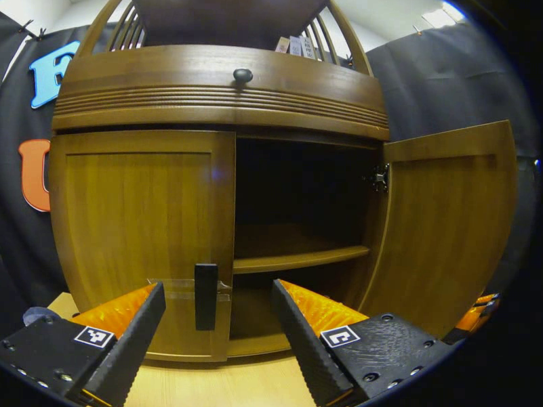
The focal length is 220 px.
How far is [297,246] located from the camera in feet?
1.216

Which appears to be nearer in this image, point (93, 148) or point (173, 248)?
point (93, 148)

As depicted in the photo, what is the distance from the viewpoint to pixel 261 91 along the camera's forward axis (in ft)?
0.807

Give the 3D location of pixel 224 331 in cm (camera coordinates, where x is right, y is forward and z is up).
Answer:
(-7.0, 32.5, -26.6)

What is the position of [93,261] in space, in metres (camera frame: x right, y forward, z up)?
(-0.239, 0.217, -0.099)

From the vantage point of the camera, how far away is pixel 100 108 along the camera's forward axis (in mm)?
175

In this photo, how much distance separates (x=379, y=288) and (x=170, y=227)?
36.2cm

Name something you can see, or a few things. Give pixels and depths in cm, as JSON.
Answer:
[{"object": "round knob", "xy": [242, 74], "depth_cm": 22.4}, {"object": "wooden shoe cabinet", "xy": [219, 89], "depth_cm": 22.7}, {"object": "dark vertical handle", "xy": [205, 296], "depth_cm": 25.7}, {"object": "dark shelves", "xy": [301, 259], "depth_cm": 31.5}]

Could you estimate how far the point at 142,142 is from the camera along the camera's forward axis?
0.210 meters

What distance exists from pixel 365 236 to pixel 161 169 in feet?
1.170

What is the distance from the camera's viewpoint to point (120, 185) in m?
0.215

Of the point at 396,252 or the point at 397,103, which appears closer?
the point at 396,252

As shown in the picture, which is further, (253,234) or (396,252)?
(253,234)

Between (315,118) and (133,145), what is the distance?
0.238 metres

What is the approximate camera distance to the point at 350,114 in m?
0.289

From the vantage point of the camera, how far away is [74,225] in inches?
7.77

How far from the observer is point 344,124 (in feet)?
0.942

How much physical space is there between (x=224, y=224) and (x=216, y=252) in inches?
1.88
